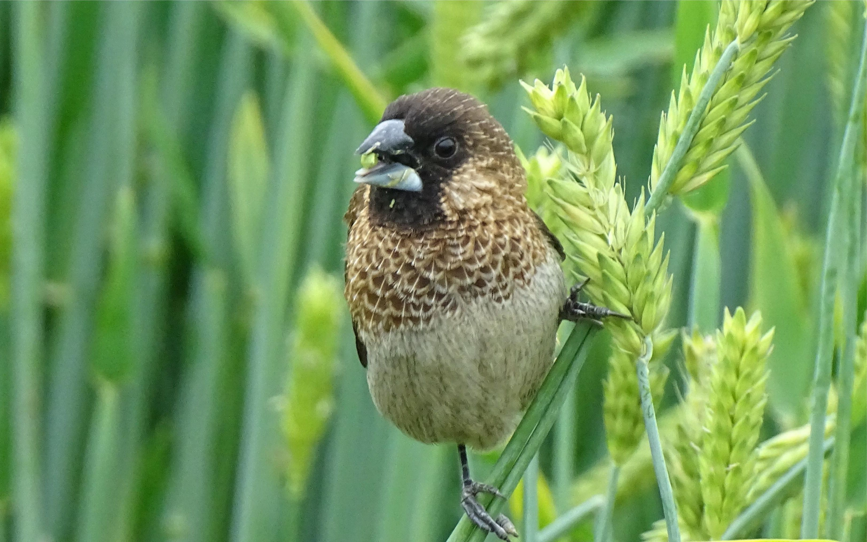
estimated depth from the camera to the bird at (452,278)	31.1cm.
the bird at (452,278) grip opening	4.5cm.
